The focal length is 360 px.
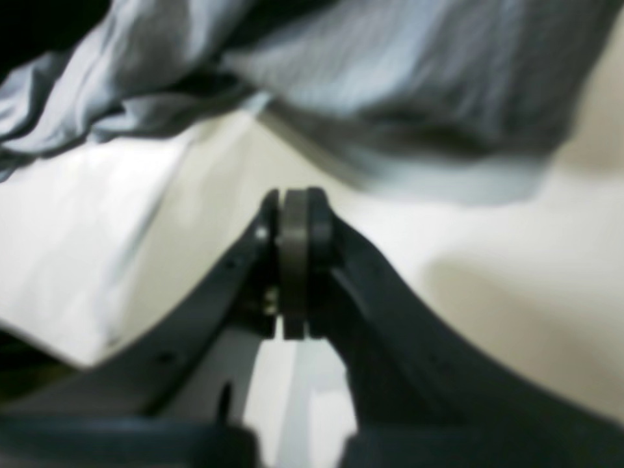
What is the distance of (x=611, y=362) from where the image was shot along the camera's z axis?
110 mm

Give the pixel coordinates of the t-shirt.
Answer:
(404, 78)

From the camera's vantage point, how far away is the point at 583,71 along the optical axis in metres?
0.117

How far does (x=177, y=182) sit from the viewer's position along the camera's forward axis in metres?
0.233

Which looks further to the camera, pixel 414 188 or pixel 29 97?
pixel 29 97

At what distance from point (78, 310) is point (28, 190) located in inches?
7.06

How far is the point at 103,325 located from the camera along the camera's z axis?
0.269m

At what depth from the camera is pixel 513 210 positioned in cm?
12.8

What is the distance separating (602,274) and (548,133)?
4.9 centimetres

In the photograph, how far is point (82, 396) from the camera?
4.9 centimetres

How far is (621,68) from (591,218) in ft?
0.152

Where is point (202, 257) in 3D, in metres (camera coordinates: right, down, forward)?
(-0.066, 0.014, 0.213)

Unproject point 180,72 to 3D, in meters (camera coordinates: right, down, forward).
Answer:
(-0.083, -0.102, 0.223)

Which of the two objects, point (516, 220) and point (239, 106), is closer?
point (516, 220)

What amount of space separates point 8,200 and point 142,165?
0.286 meters

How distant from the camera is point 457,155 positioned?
0.456 feet

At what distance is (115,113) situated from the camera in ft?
0.903

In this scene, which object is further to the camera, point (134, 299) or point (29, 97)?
point (29, 97)
